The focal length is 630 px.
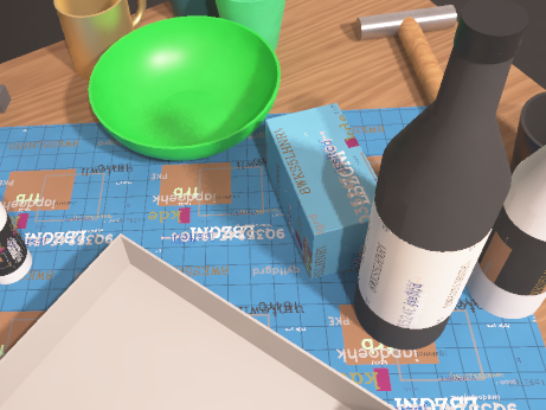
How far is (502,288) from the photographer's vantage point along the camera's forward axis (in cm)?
51.6

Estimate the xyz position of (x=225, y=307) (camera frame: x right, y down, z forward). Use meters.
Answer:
(-0.038, 0.082, 0.504)

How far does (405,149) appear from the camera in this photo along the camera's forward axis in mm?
380

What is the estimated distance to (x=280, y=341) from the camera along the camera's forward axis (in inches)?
19.15

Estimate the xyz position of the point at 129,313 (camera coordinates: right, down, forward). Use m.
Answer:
(-0.125, 0.095, 0.543)

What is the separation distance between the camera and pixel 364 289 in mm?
502

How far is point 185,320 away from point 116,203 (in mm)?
150

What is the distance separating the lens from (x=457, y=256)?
41.5cm

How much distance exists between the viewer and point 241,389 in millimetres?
506

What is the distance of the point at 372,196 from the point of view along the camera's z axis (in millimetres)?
531

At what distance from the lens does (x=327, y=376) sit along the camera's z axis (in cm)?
47.9

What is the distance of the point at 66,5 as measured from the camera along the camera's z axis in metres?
0.694

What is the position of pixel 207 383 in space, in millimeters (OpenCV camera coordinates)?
(-53, 142, 508)
